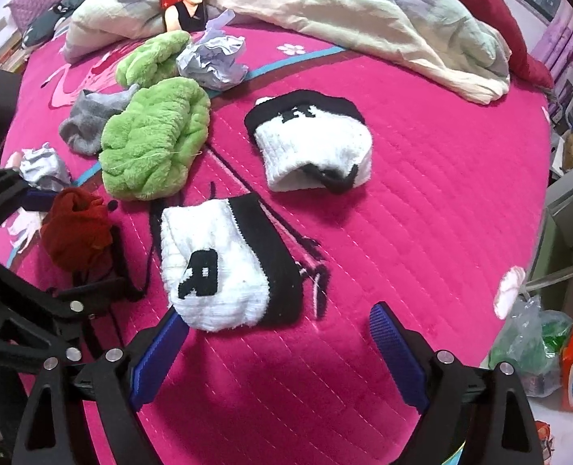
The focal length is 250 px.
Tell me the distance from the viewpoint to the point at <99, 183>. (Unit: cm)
16.1 centimeters
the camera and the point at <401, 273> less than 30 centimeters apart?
yes
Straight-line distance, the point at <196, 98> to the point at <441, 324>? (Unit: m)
0.231 meters
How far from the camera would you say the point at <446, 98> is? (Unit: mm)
211 millimeters
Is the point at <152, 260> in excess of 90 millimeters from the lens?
yes
